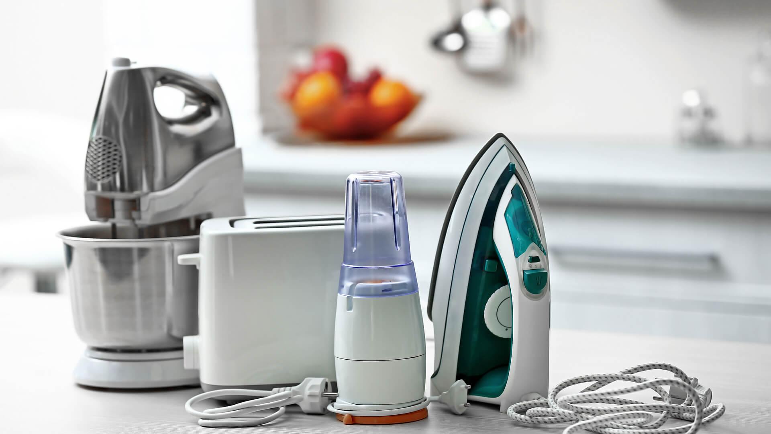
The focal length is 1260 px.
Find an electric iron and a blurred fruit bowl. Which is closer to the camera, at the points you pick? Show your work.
Electric iron: pixel (492, 283), depth ≈ 123.5 cm
Blurred fruit bowl: pixel (346, 99), depth ≈ 298.2 cm
Compare the depths: 123.5 < 298.2
Closer: electric iron
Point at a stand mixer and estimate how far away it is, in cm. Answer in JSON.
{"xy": [146, 225], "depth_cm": 133.1}
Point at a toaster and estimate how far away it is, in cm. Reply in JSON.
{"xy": [266, 300], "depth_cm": 123.3}
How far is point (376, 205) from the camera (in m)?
1.19
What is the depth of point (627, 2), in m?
2.94
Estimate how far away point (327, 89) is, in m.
2.91
